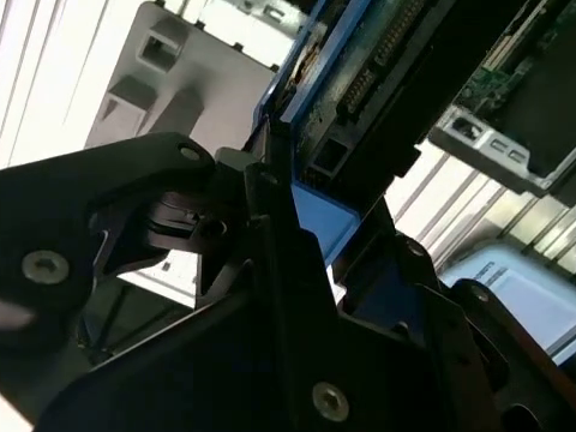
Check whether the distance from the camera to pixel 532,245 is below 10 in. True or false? False.
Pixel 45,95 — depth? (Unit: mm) 469 mm.
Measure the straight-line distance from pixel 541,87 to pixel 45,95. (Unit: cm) 46.3 cm.
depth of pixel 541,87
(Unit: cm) 39.3 cm.
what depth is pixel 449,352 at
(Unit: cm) 8.6 cm.
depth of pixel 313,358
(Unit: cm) 7.0 cm.
